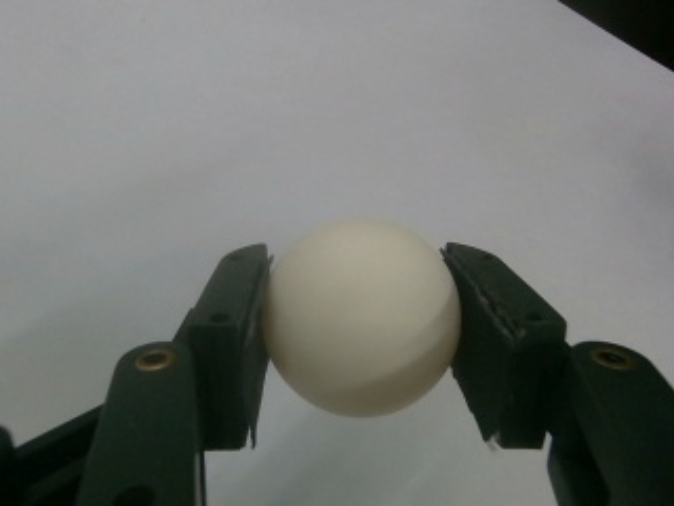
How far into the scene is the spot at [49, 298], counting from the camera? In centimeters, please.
17.3cm.

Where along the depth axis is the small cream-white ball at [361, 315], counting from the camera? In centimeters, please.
6.7cm.

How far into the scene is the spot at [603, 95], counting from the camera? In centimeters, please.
38.8cm.

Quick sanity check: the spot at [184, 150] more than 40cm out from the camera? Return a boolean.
False

